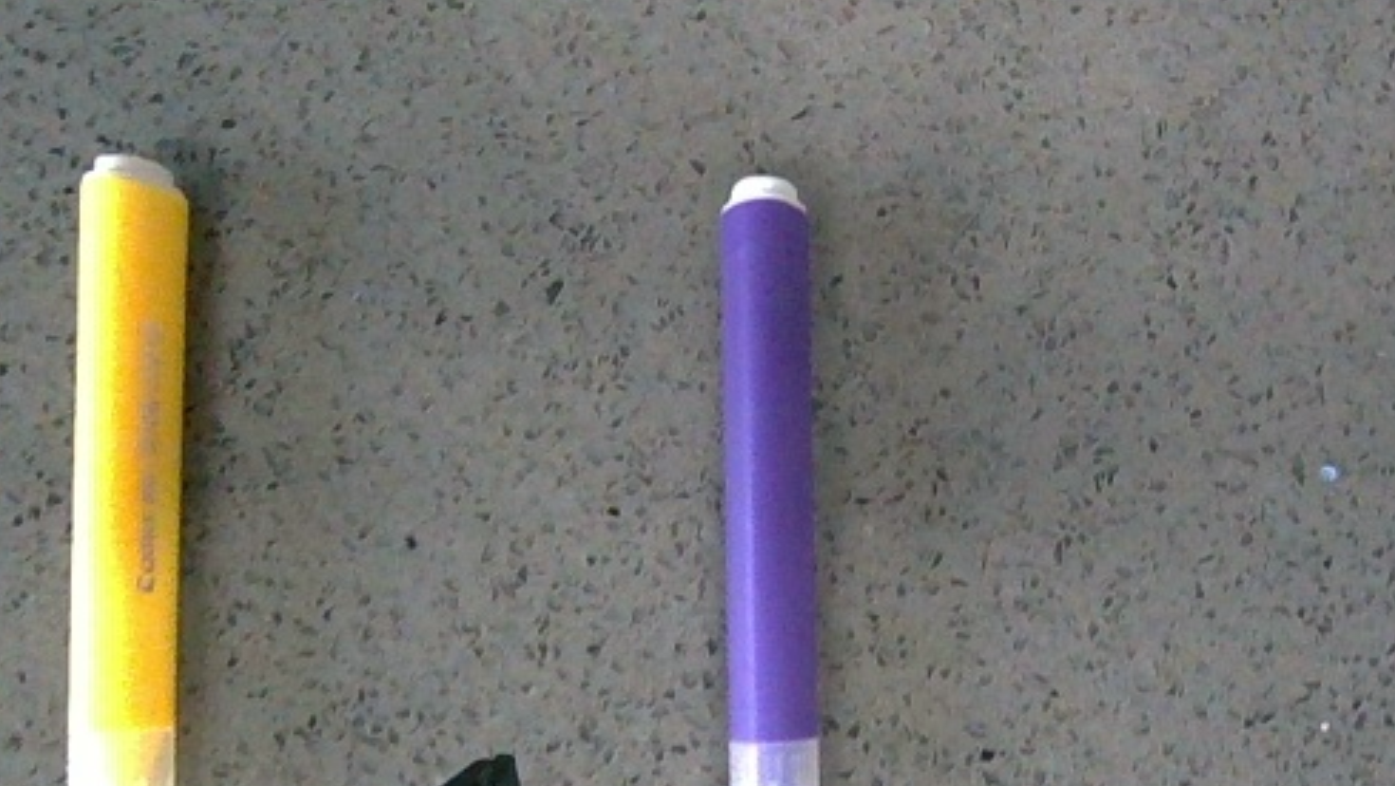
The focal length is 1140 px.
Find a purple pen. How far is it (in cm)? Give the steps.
Location: (770, 508)
Edges: (729, 567), (814, 565)
Span in pixels = √((814 - 729)² + (567 - 565)²) = 85 px
Actual span ≈ 1.5 cm
Depth = focal length × actual span / span in pixels = 1140 × 1.5 / 85 = 20.1 cm
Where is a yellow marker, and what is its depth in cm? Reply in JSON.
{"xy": [132, 209], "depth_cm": 19.0}
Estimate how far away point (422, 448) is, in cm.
20.1
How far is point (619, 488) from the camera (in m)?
0.203
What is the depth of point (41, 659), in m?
0.194
